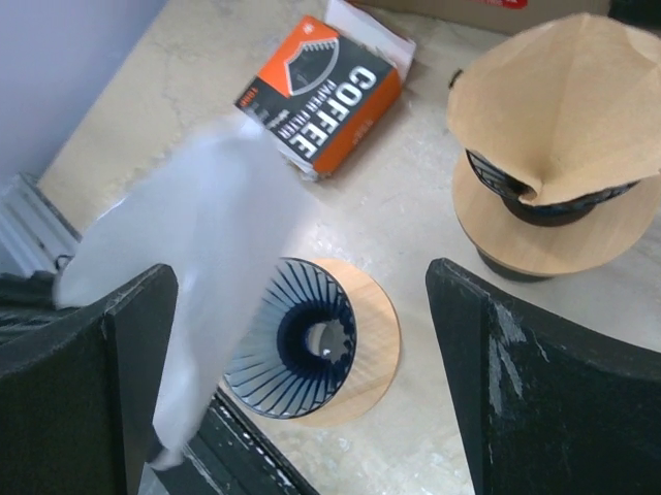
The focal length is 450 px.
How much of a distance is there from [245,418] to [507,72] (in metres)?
0.402

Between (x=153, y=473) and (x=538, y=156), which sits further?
(x=153, y=473)

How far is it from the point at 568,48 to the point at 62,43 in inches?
24.88

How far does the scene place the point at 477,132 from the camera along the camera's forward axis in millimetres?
253

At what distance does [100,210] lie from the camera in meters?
0.600

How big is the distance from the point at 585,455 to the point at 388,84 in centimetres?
44.7

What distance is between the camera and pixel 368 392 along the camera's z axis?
302mm

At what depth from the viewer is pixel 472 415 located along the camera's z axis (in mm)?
112

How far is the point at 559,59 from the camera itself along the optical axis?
0.257m

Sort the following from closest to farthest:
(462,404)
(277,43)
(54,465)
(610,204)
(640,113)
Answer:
(54,465), (462,404), (640,113), (610,204), (277,43)

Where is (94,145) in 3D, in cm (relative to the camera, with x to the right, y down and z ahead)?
(-34.5, -14.9, 63.2)

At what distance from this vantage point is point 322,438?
0.444m

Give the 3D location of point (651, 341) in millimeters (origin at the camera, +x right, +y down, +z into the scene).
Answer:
(264, 78, 386)

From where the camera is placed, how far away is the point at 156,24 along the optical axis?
0.650 m

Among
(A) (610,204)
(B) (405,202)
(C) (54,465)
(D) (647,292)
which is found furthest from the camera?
(B) (405,202)

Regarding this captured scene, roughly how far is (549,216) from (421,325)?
18.5cm

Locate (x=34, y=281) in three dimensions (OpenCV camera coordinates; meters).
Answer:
(-0.089, 0.010, 0.128)

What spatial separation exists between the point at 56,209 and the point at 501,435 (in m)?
0.692

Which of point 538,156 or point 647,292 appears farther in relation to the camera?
point 647,292

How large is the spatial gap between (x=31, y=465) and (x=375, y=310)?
0.260 m

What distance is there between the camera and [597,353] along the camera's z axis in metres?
0.073

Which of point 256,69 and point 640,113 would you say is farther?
point 256,69

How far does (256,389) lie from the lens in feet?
0.916
